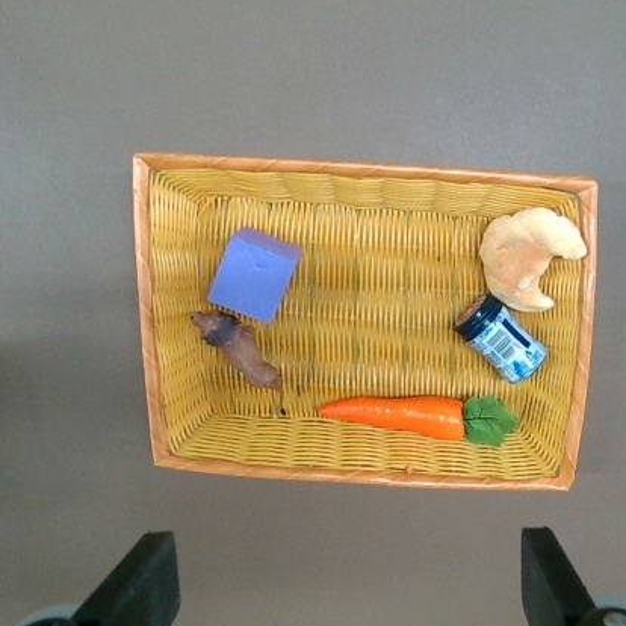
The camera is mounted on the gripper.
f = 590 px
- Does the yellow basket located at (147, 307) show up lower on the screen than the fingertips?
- No.
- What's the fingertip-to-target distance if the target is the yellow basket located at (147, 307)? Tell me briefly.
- My estimate: 40.4 cm.
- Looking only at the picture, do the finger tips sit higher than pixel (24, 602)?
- Yes.
